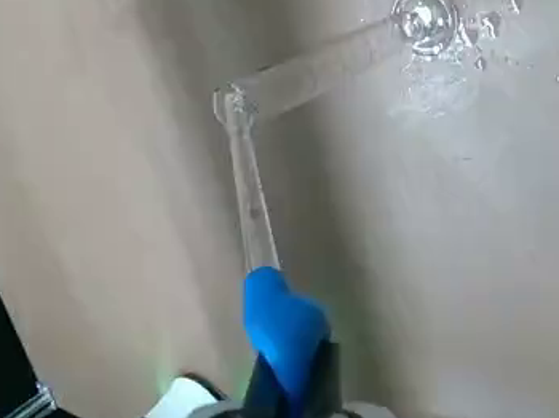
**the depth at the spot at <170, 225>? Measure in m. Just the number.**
0.902

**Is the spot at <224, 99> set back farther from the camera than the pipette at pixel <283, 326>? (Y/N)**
Y.

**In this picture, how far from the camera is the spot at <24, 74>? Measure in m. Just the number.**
0.986

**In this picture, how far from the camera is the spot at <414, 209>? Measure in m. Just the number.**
0.605

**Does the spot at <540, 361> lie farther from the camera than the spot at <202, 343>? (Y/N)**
N.

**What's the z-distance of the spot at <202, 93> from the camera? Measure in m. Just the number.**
0.734

